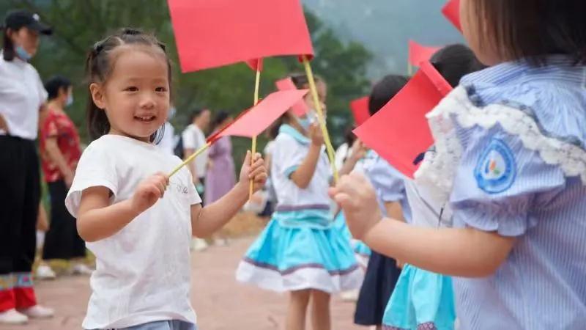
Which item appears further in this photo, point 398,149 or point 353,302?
point 353,302

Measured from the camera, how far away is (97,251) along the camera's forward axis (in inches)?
95.5

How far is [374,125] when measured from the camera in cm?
182

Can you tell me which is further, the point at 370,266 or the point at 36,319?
the point at 36,319

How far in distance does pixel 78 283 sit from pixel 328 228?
3005 millimetres

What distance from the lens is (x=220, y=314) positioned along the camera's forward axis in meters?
5.72

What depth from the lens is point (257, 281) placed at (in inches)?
183

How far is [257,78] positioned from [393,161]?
0.63 metres

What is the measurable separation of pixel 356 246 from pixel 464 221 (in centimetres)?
392

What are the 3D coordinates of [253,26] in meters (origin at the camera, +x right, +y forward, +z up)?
(-0.10, 2.23, 0.35)

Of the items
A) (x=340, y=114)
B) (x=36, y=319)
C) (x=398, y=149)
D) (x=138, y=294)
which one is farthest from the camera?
(x=340, y=114)

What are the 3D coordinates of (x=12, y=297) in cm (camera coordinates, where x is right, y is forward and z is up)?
(-166, 524, -78)

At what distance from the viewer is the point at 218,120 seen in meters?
11.7

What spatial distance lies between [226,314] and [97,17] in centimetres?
1422

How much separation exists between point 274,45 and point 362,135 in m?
0.52

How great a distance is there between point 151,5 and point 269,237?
15.1 meters

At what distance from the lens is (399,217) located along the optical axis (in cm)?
352

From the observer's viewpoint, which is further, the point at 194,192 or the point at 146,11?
the point at 146,11

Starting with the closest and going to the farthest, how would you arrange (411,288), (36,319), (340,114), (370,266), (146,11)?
(411,288) < (370,266) < (36,319) < (146,11) < (340,114)

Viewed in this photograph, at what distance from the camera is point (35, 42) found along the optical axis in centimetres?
547

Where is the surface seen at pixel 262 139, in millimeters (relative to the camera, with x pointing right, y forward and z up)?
(-926, 27000, 770)

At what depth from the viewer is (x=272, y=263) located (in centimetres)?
467

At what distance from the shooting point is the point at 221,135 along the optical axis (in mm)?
2203
